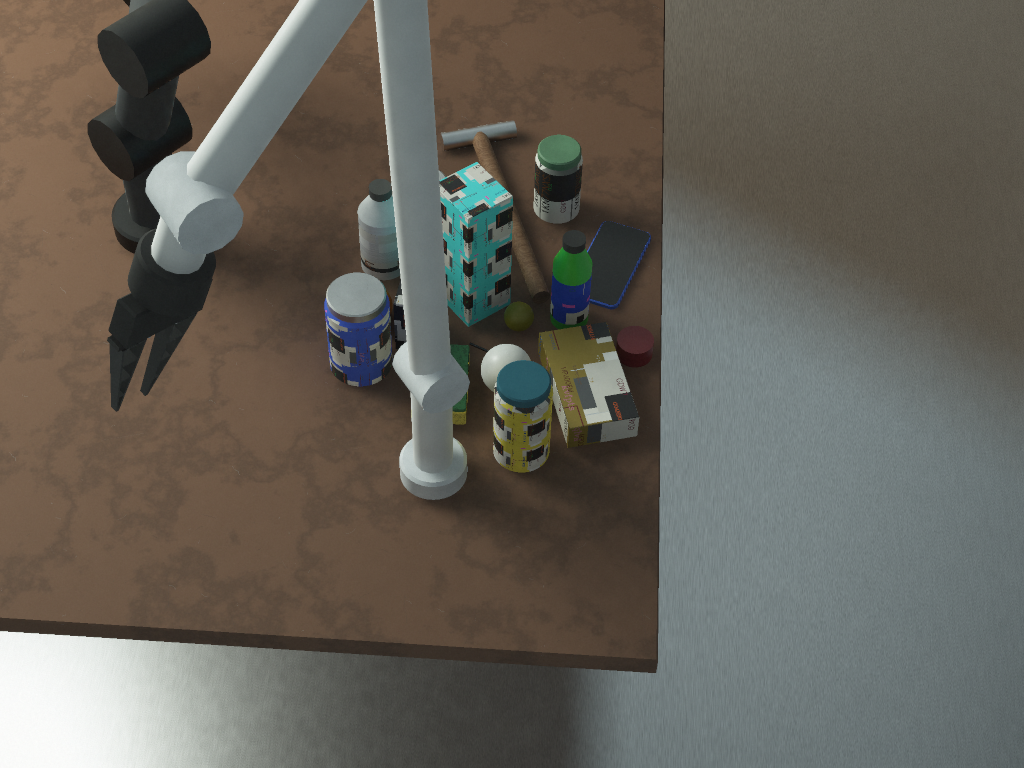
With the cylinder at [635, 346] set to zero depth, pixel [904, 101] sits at 167 cm.
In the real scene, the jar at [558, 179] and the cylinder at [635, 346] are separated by 27 cm, point to point.
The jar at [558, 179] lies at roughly 240 cm from the camera.
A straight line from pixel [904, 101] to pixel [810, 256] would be 55 cm long.
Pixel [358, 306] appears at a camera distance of 218 cm.
